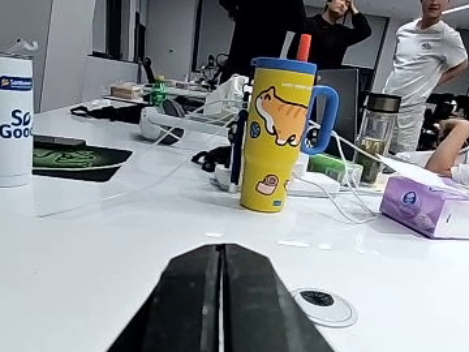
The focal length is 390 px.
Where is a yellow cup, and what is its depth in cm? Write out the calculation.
Location: (283, 82)
Endpoints: (280, 210), (299, 61)
Apparent size = √((299 - 280)² + (210 - 61)²) = 150 px
Physical size ≈ 20.7 cm
Distance from the camera = focal length × physical size / apparent size = 390 × 20.7 / 150 = 53.8 cm
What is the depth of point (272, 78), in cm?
52.3
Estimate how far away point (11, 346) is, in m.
0.246
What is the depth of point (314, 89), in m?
0.567
